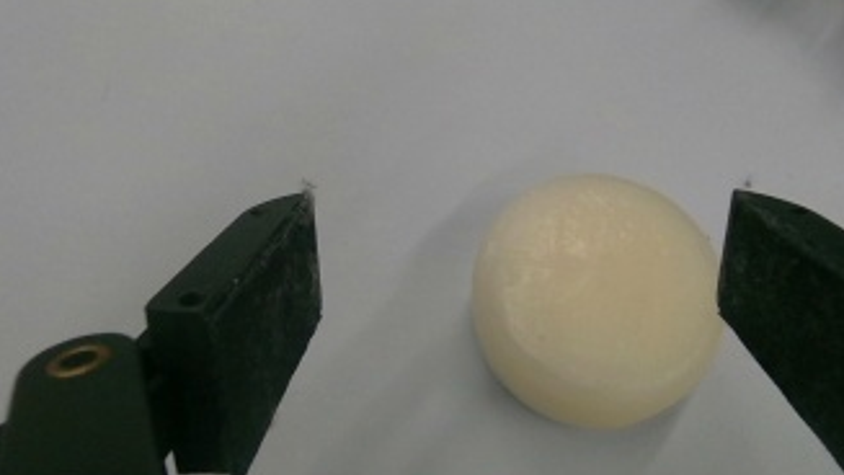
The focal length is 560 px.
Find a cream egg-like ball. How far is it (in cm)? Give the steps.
Position in the image: (597, 318)
Edges: (597, 176), (597, 427)
Apparent size = 427 - 176 = 251 px
Real size ≈ 6.5 cm
Depth = focal length · real size / apparent size = 560 · 6.5 / 251 = 14.5 cm
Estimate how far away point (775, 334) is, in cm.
8.5
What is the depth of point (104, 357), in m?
0.065
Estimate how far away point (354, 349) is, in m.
0.164
